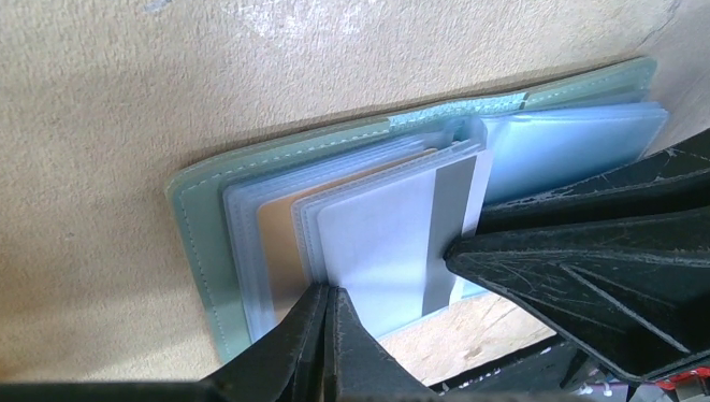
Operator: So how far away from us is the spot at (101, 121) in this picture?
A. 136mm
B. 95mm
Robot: B. 95mm
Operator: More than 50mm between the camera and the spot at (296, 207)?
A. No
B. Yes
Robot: B. Yes
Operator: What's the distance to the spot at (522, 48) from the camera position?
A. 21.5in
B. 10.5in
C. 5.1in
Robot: C. 5.1in
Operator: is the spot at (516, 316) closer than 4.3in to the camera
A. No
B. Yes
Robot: A. No
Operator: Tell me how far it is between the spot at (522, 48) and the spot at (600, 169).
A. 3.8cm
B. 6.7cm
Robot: B. 6.7cm
